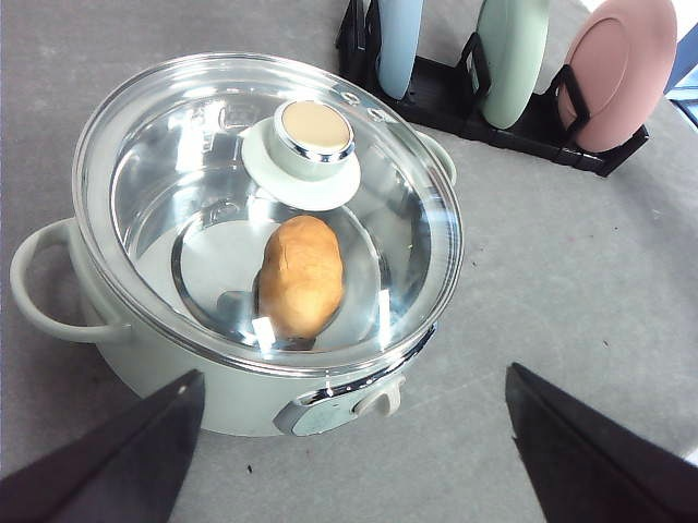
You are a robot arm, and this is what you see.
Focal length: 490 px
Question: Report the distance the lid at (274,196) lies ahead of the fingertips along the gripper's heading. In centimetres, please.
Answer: 16 centimetres

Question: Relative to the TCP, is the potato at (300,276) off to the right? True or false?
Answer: False

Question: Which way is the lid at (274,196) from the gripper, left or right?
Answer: Left

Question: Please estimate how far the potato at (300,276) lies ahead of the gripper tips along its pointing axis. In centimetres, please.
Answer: 20 centimetres

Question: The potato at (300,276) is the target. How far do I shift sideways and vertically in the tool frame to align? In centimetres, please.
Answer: 4 centimetres to the left, 5 centimetres down

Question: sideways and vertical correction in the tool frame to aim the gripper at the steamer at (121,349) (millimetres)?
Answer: 136 millimetres to the left, 76 millimetres down

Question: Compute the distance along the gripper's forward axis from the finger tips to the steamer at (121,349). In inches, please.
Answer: 6 inches

